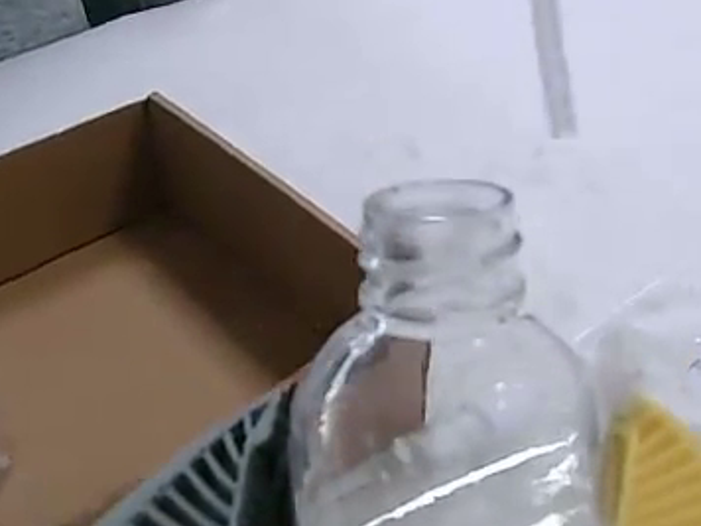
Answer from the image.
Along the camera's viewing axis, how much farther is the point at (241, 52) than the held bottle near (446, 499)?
42.2 centimeters more distance.
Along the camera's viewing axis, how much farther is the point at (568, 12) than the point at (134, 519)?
45.5 centimeters more distance.
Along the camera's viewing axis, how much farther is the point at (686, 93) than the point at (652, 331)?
14.3 centimeters more distance.
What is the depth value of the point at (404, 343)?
Estimated at 12.4 centimeters.
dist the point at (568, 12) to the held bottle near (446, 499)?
48.7 centimeters
